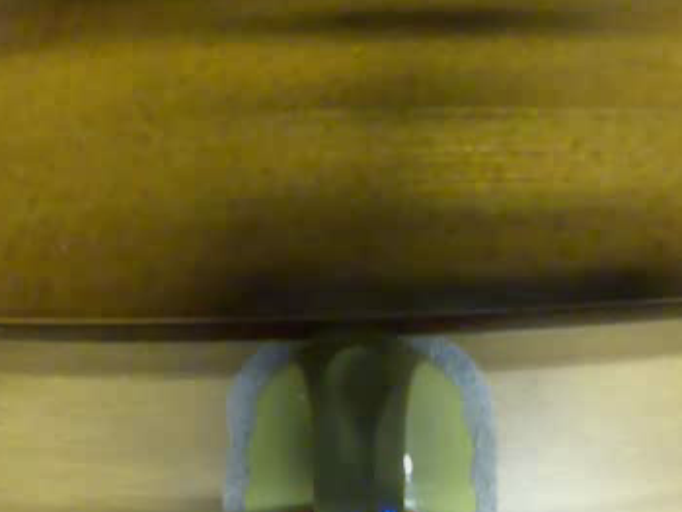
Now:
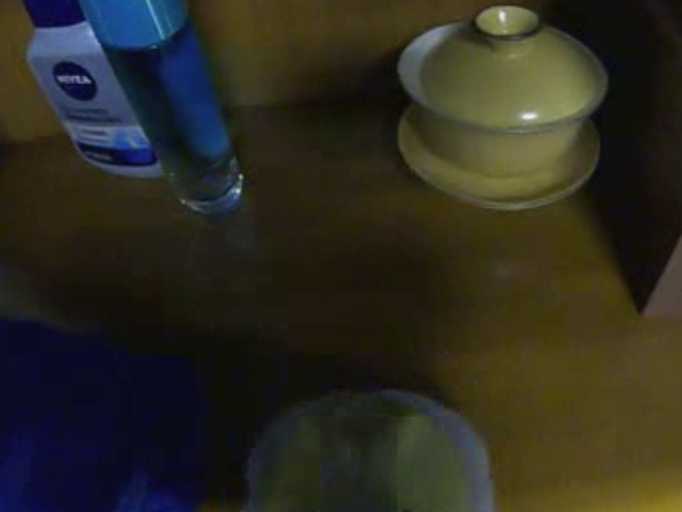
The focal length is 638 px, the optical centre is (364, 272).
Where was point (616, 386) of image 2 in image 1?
out of view
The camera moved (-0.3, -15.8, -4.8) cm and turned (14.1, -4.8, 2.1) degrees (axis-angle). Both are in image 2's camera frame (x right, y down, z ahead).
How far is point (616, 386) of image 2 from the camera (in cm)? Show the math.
In image 1: out of view, so can't triangulate
Depth ≈ 21.0 cm
